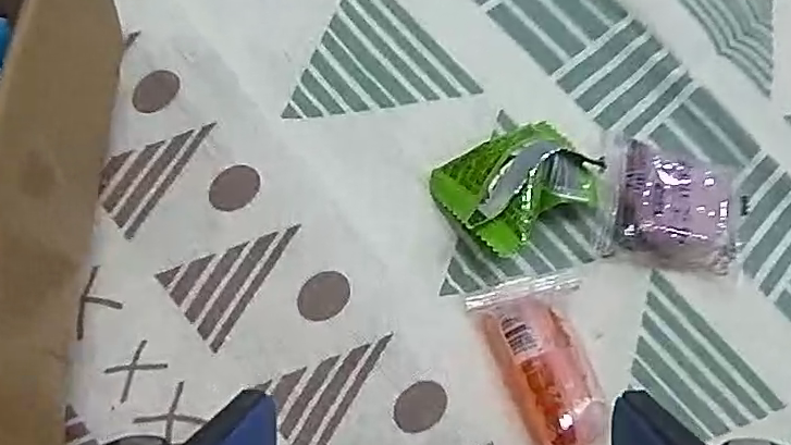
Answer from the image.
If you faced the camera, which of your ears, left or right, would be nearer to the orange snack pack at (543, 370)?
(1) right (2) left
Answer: 2
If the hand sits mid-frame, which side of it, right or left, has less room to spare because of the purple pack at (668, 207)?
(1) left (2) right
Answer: 2
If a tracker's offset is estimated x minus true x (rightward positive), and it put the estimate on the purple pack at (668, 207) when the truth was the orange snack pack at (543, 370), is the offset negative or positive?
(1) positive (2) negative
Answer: 1
